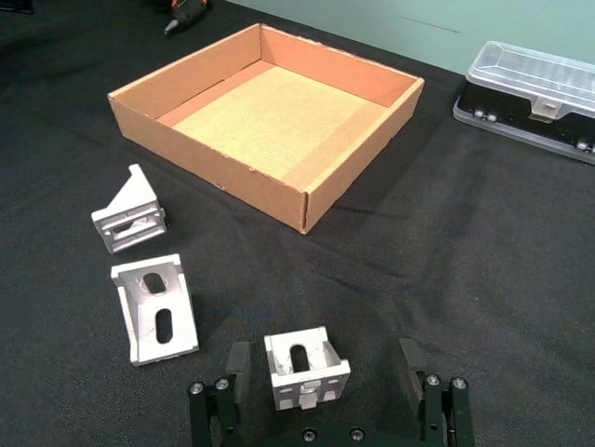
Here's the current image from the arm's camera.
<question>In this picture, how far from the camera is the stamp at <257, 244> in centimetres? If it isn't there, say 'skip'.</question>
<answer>skip</answer>
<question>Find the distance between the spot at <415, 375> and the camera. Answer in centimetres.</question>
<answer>14 cm</answer>
